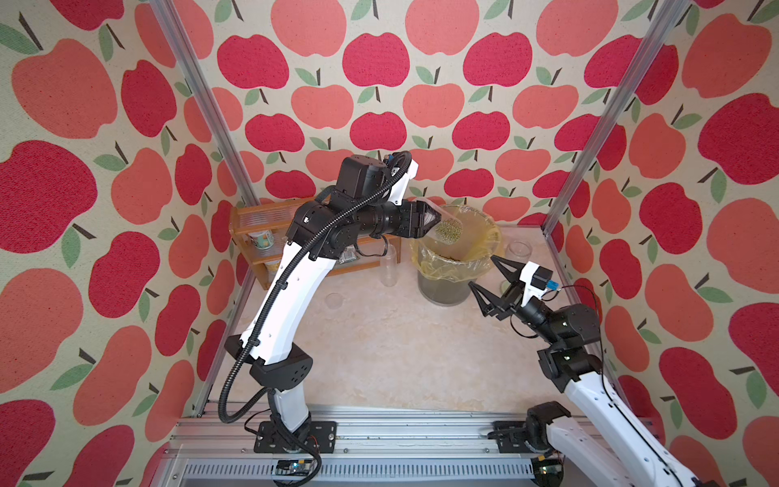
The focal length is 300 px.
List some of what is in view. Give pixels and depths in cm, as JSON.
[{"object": "green white cup", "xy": [263, 240], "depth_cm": 92.8}]
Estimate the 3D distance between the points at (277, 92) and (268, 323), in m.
0.743
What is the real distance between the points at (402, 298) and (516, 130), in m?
0.669
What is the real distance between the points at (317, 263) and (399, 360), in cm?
57.9
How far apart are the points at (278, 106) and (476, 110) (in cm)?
61.1
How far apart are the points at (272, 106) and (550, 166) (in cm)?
95.4
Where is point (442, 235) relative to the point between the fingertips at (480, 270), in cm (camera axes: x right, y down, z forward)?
-8.0, -7.7, 2.2
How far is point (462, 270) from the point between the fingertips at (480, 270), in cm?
14.0
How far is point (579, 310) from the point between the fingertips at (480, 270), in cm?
19.4
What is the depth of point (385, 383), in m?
0.843
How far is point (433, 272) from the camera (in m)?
0.827
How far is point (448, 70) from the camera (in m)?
0.845
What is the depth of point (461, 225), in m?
0.655
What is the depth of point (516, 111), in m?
0.920
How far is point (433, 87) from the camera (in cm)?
87.2
